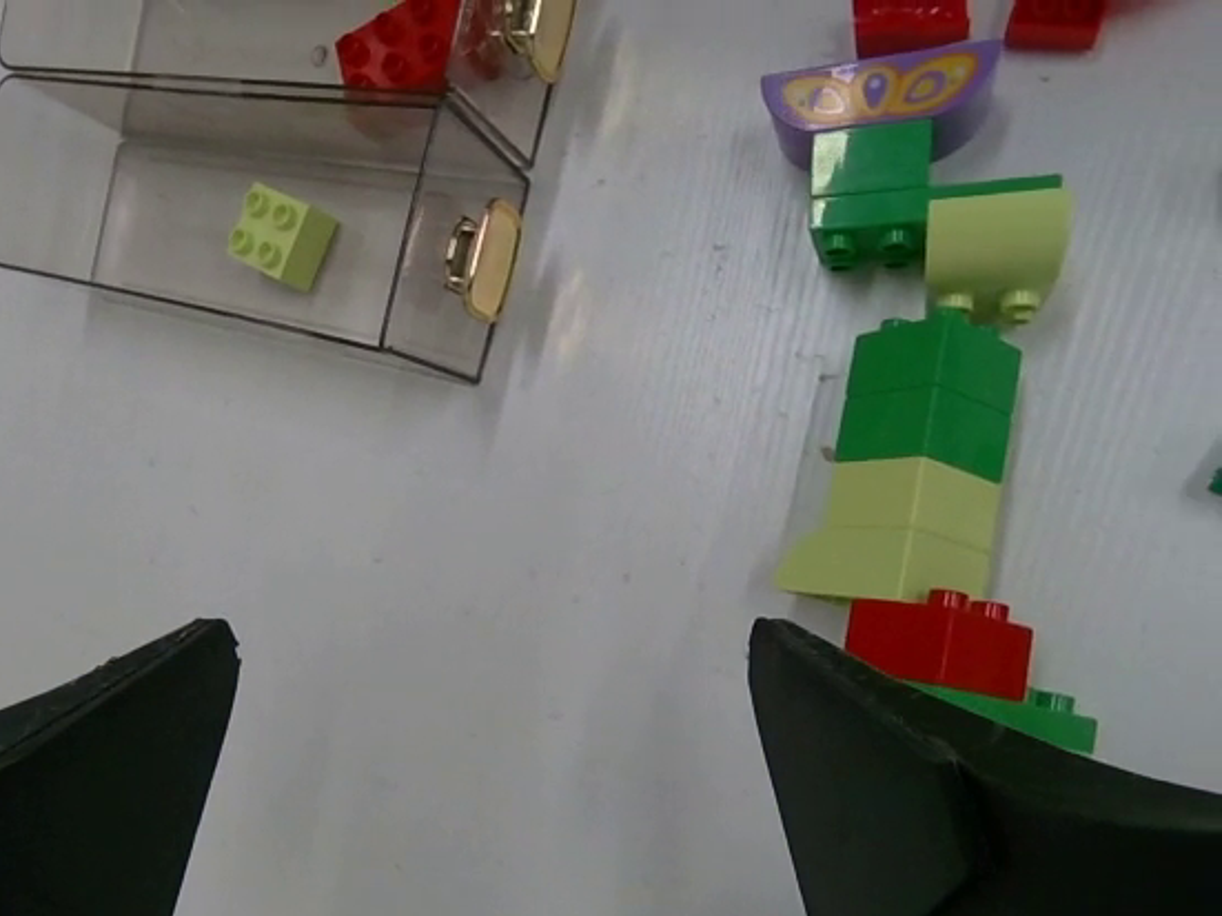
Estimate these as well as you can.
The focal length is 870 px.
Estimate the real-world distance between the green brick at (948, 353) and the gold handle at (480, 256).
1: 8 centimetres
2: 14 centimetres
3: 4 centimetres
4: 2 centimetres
2: 14 centimetres
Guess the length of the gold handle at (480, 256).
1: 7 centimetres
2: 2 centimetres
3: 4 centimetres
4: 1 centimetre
3: 4 centimetres
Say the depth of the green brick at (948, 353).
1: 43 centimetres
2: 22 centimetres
2: 22 centimetres
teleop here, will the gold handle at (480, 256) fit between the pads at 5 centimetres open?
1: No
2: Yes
2: Yes
